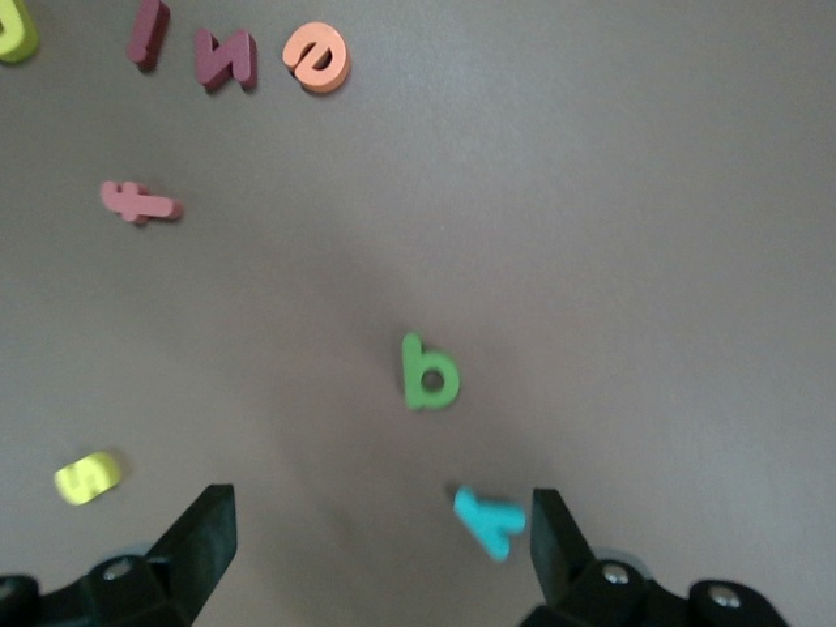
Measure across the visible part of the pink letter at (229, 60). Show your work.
True size ~ 2.6 cm
Edges: (196, 60), (256, 60)
Size in pixels = 256 - 196 = 60 px
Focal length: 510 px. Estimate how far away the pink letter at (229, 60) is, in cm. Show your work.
Distance = focal length * true size / size in pixels = 510 * 2.6 / 60 = 22.1 cm
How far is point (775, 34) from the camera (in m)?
0.205
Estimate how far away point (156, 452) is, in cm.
24.3
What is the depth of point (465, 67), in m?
0.214
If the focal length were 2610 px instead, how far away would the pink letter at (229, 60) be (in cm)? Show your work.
Distance = focal length * true size / size in pixels = 2610 * 2.6 / 60 = 113.1 cm
